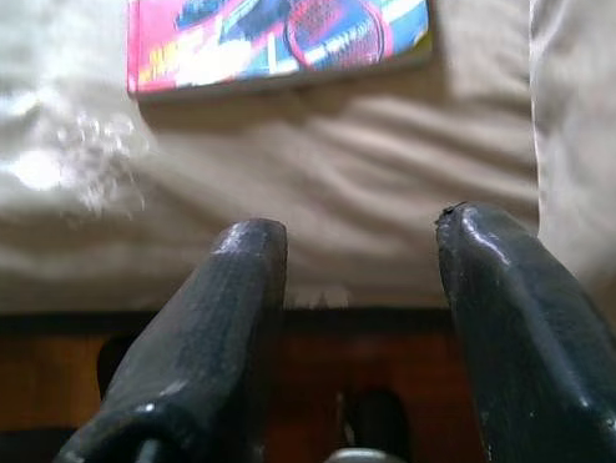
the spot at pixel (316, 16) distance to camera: 0.232 m
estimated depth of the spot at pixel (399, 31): 0.224 m
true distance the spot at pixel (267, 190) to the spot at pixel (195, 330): 0.183 m
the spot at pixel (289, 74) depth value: 0.231 m
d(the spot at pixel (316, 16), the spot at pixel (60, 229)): 0.169 m
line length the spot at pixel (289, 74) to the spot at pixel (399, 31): 0.055 m
